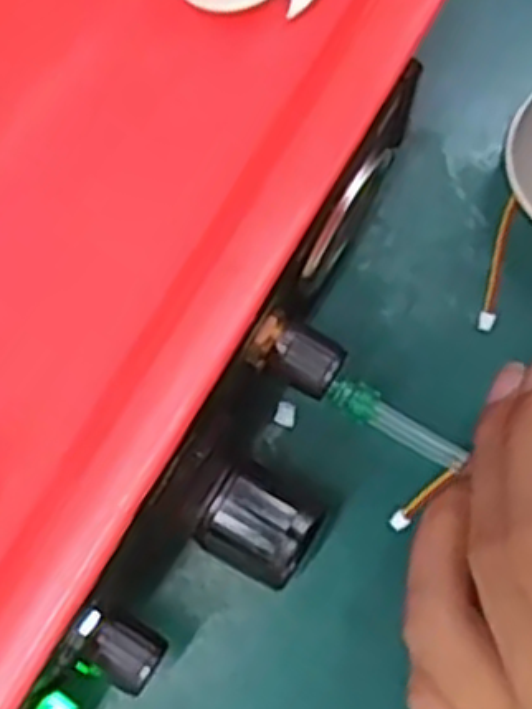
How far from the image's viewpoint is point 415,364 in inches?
12.37

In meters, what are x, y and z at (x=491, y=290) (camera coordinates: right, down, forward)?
(0.068, -0.019, 0.315)

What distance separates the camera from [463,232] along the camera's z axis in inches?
12.59

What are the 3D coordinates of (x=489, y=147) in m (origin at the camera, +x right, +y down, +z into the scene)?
(0.069, -0.064, 0.321)

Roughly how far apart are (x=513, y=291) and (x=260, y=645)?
0.13 metres

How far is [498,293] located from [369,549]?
85mm

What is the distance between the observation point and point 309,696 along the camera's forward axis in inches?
11.98

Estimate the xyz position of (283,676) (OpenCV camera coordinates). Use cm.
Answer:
(0.5, 9.1, 30.5)

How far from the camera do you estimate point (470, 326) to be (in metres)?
0.32

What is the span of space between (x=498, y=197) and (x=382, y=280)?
44 mm

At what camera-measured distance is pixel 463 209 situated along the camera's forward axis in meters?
0.32

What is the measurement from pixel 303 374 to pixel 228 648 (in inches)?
3.47

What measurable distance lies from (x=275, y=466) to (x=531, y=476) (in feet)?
0.37

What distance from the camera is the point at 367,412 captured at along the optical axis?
291mm

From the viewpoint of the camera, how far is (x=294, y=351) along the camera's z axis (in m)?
0.27

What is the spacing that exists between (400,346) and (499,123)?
77 mm

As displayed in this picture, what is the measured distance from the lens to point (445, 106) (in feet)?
1.07

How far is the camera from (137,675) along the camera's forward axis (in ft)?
0.88
